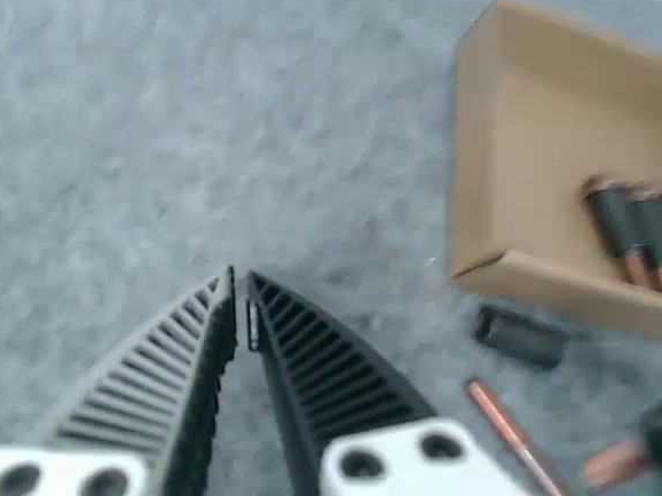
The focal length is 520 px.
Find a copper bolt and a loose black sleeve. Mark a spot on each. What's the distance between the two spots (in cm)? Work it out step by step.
Copper bolt: pixel (507, 428), depth ≈ 20.0 cm
Loose black sleeve: pixel (519, 337), depth ≈ 21.1 cm
Gap across the image ≈ 3.4 cm
Depth gap = 21.1 − 20.0 = 1.1 cm
Distance = √(gap across the image² + depth gap²) = √(3.4² + 1.1²) = 3.6 cm
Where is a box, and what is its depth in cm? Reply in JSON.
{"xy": [490, 175], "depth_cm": 21.6}
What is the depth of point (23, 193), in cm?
20.2
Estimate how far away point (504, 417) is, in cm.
20.2
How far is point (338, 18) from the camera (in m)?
0.295
